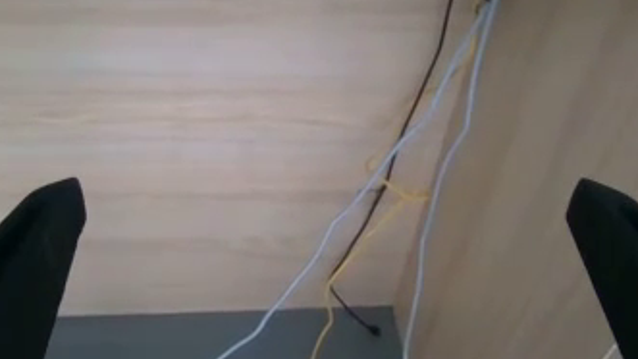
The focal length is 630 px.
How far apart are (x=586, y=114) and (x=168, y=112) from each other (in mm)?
564

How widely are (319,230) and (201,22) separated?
44.2 centimetres

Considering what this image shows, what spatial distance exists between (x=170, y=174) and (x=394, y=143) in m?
0.358

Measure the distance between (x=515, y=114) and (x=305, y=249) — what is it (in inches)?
19.51

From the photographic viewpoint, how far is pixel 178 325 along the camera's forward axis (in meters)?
1.242

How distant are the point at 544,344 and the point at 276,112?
48.9 centimetres

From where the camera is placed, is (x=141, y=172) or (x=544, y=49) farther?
(x=141, y=172)

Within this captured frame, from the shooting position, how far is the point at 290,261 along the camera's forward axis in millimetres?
1197

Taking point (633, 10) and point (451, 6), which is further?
point (451, 6)

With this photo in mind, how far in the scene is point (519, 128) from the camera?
0.806 metres

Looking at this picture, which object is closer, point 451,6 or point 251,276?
point 451,6

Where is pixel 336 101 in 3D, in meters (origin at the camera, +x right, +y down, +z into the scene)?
(0.026, -0.112, 0.974)

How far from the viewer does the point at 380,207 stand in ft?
3.676

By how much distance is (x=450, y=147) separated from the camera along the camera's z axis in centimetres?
100.7

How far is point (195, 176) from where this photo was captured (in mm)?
1037

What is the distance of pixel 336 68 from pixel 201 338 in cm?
60.1

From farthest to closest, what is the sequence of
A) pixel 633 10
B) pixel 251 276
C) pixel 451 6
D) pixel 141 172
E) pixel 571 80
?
pixel 251 276 → pixel 141 172 → pixel 451 6 → pixel 571 80 → pixel 633 10

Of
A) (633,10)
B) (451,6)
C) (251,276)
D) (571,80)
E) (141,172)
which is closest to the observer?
(633,10)

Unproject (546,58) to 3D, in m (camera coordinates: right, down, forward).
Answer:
(0.254, -0.133, 0.752)

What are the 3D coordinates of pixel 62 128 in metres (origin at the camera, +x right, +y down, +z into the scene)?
(-0.378, -0.074, 0.946)

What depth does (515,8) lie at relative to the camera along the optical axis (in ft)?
2.701

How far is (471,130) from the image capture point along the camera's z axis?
3.070 ft

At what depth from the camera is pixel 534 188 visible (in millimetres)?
772
